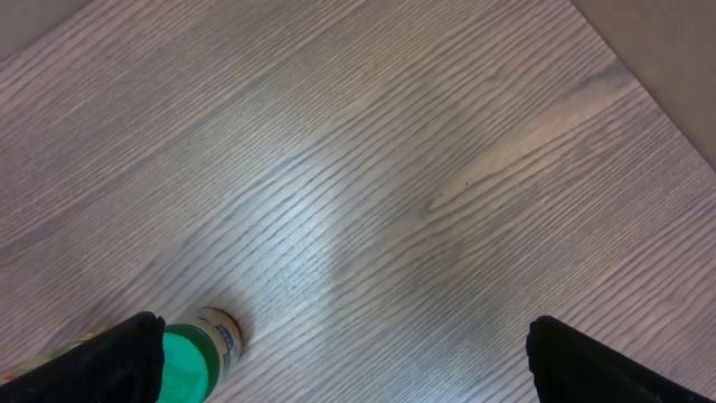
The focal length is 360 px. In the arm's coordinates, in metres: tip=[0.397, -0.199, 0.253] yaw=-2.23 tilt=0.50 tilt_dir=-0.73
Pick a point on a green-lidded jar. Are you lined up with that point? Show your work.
Green-lidded jar: at (203, 339)
Where the gripper would land: (345, 255)
Offset right in the picture ≈ -0.109 m
Offset up in the picture ≈ -0.058 m
Picture right, in the arm's axes = (cos(yaw), sin(yaw)) = (cos(-2.23), sin(-2.23)) = (-0.612, -0.790)
Picture up, in the arm's axes = (-sin(yaw), cos(yaw)) = (0.790, -0.612)
Move = offset right * picture right + offset up * picture up = -0.109 * (-0.612, -0.790) + (-0.058) * (0.790, -0.612) = (0.021, 0.122) m
Target = tip + move = (0.397, -0.199) + (0.021, 0.122) = (0.418, -0.077) m
Length of the move = sqrt(0.021^2 + 0.122^2) = 0.124 m
Lined up (within 0.02 m)? 0.124 >= 0.02, so no
